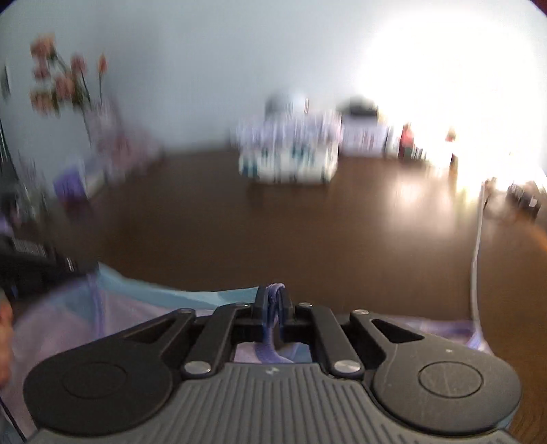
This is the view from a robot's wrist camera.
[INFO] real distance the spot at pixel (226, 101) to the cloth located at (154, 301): 21 inches.
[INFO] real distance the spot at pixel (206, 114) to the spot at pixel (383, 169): 19 inches.
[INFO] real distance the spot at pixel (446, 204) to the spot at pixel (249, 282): 11 inches.
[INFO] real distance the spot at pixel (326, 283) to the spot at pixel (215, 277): 4 inches.
